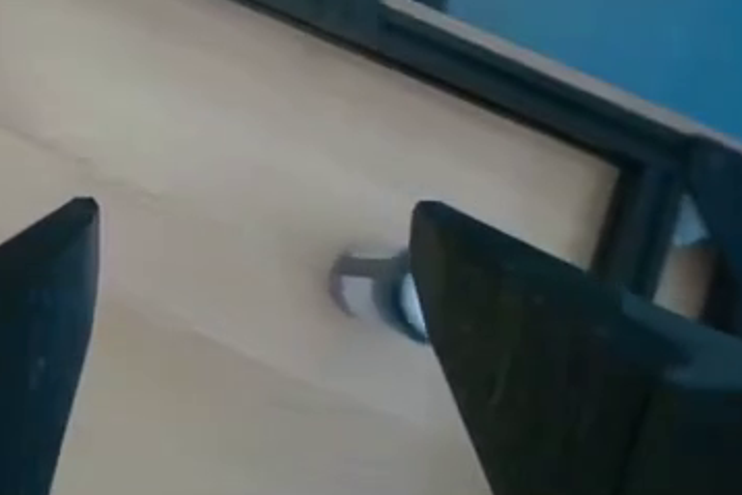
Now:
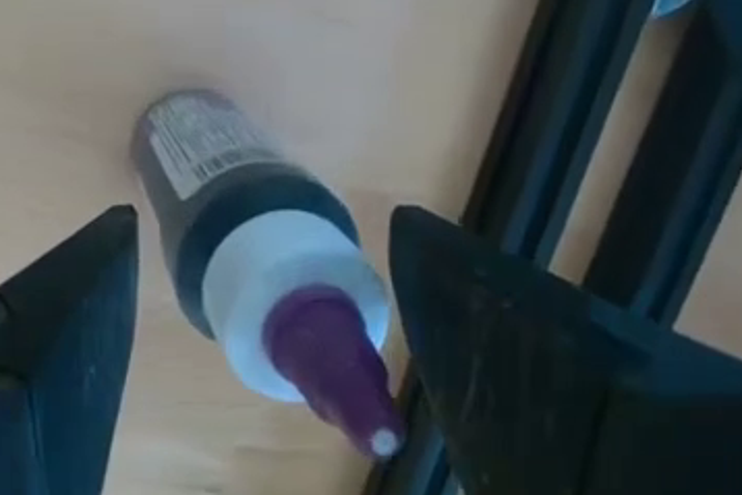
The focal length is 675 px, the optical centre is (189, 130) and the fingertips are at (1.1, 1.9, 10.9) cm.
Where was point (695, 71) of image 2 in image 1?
[716, 291]
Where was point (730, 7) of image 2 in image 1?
[731, 247]
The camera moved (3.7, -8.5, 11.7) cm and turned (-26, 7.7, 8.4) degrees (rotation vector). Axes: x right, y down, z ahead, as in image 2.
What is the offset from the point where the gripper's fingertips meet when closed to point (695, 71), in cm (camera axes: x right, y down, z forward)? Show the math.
In image 1: (716, 291)
Lens distortion: small
Without the rotation = (716, 291) rotated by (26, -7.7, -8.4) degrees = (586, -89)
Parallax in y = -89 - 71 = -160 px
Pixels from centre = -89 - 130 = -219 px
Depth = (focal length * move down - pixels from centre * move ahead) / parallax = (675 * (-8.5) - (-219) * 11.7) / (-160) = (-5737.5 - (-2562.3)) / (-160) = -3175.2 / (-160) = 19.8 cm
Right of the camera ~ 15.0 cm
Down from the camera ~ -1.8 cm
From the fingertips = (right, down, depth) - fingertips = (15.0, -1.8, 19.8) - (1.1, 1.9, 10.9) = (13.9, -3.7, 8.9) cm
Would the fingertips close on that exact spot? no
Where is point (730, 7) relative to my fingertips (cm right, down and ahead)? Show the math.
In image 1: (731, 247)
Lens distortion: small
Without the rotation = (731, 247) rotated by (26, -7.7, -8.4) degrees = (606, -134)
Parallax in y = -134 - 7 = -141 px
Pixels from centre = -134 - 130 = -264 px
Depth = (focal length * move down - pixels from centre * move ahead) / parallax = (675 * (-8.5) - (-264) * 11.7) / (-141) = (-5737.5 - (-3088.8)) / (-141) = -2648.7 / (-141) = 18.8 cm
Right of the camera ~ 15.3 cm
Down from the camera ~ -3.5 cm
From the fingertips = (right, down, depth) - fingertips = (15.3, -3.5, 18.8) - (1.1, 1.9, 10.9) = (14.2, -5.4, 7.9) cm
Would the fingertips close on that exact spot? no
